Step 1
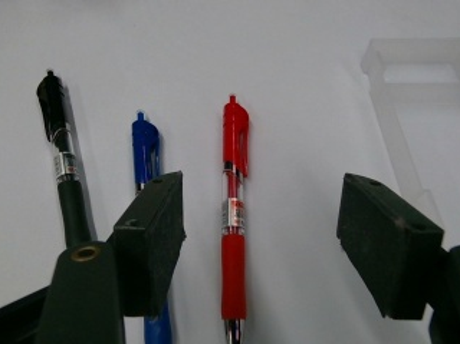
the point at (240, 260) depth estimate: 0.15m
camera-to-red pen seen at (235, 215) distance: 0.16m
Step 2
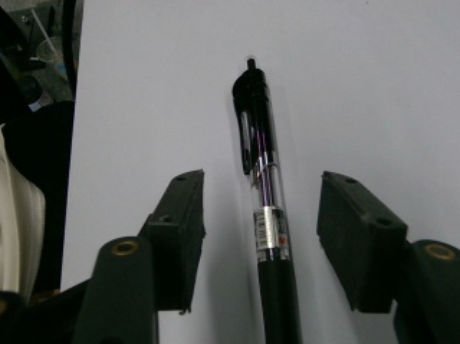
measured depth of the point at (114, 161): 0.14m
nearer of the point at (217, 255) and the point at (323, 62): the point at (217, 255)
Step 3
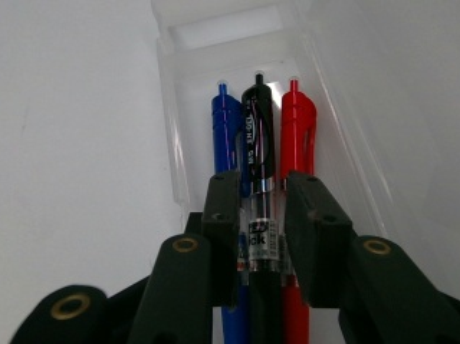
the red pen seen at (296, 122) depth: 0.14m
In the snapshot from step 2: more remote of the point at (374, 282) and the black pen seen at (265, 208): the black pen seen at (265, 208)
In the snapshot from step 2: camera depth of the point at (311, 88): 0.15m
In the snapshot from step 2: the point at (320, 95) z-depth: 0.15m
